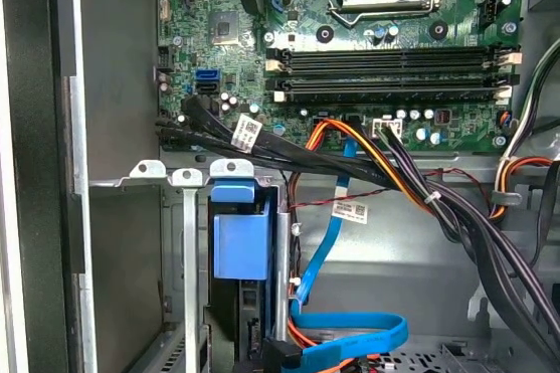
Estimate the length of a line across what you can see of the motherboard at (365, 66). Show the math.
Actual size ≈ 23.9 cm
Edges: (158, 66), (517, 66)
Size in pixels = 517 − 158 = 359 px
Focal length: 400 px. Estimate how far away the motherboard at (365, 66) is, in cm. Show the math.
Distance from the camera = focal length × actual size ÷ size in pixels = 400 × 23.9 ÷ 359 = 26.6 cm
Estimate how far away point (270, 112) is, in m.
0.285
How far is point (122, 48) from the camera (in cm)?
23.4
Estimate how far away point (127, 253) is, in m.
0.253
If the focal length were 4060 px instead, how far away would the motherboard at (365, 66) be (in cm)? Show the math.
Distance from the camera = focal length × actual size ÷ size in pixels = 4060 × 23.9 ÷ 359 = 270.3 cm
